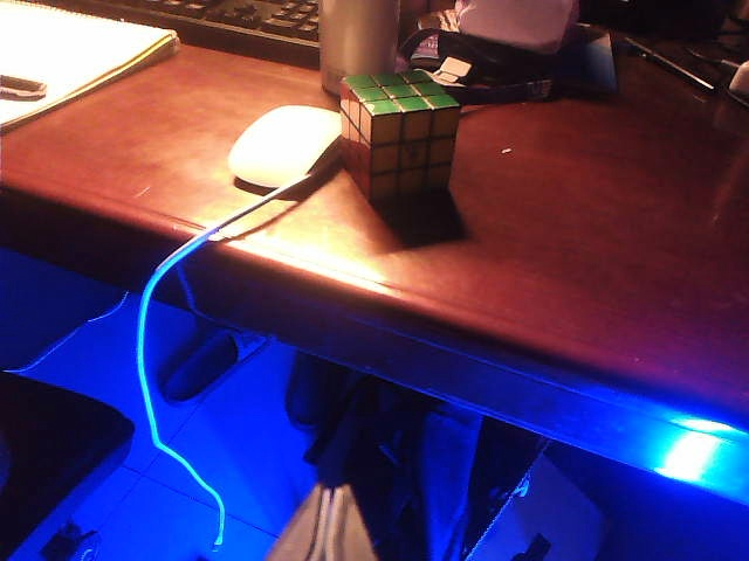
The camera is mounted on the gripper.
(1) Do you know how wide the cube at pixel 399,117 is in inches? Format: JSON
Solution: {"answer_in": 3.0}
